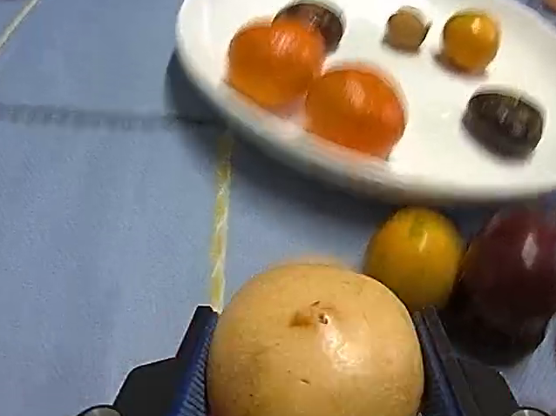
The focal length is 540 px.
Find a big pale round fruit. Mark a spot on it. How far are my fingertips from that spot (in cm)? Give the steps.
Where the fingertips would meet: pixel (316, 323), depth ≈ 13.1 cm
Big pale round fruit: pixel (316, 352), depth ≈ 9.1 cm
Forward = object depth − fingertip depth = 9.1 − 13.1 = -4.0 cm
Right of the fingertips ≈ 0.0 cm
Down from the fingertips ≈ -0.5 cm
Straight-line distance = √(forward² + right² + down²) = √((-4.0)² + 0.0² + (-0.5)²) = 4.0 cm
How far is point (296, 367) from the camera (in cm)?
9.0
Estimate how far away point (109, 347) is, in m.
0.175
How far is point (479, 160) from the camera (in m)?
0.269
